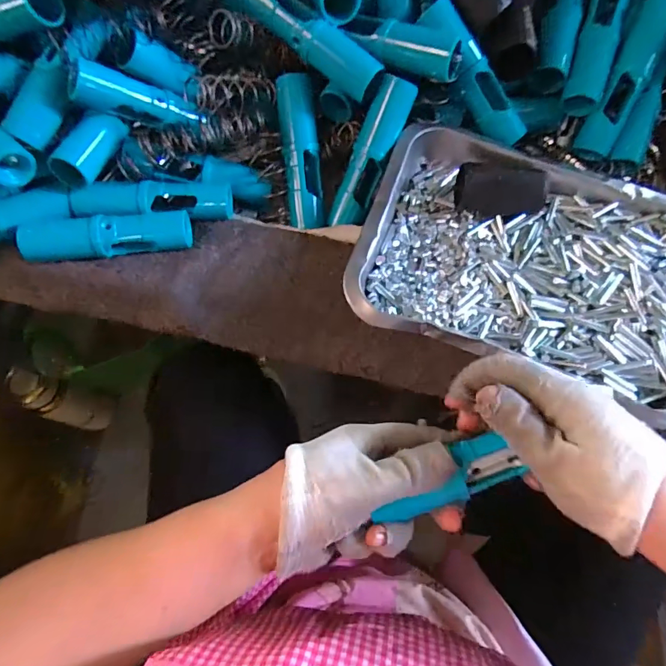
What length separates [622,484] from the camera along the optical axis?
204 mm

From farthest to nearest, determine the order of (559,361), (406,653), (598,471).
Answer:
1. (559,361)
2. (406,653)
3. (598,471)

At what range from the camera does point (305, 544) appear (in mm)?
234

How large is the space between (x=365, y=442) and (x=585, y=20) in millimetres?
385

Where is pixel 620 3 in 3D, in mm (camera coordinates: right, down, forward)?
(230, -263, 354)

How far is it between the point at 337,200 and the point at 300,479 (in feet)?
0.76

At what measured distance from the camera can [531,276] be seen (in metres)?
0.33

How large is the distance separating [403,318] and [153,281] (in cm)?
19.6

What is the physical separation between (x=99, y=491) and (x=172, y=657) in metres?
0.78

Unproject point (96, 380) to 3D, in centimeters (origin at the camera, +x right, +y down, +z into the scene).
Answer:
(-44.9, 9.1, 84.1)

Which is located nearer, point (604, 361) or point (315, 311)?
point (604, 361)

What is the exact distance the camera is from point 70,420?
794mm

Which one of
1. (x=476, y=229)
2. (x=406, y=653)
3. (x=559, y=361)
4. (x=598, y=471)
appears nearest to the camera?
(x=598, y=471)

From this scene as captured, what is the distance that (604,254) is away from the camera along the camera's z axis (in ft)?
1.08

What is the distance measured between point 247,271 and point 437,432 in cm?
18.4

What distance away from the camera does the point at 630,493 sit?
20.3cm

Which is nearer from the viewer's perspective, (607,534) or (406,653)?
(607,534)

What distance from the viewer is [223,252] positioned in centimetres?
34.3

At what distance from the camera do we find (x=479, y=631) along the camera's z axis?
0.40 metres

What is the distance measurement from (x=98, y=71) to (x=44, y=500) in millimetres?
751

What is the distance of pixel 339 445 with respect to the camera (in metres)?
0.26

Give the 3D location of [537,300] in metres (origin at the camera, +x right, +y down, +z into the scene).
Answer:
(0.151, -0.024, 0.327)

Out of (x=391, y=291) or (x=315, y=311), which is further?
(x=315, y=311)
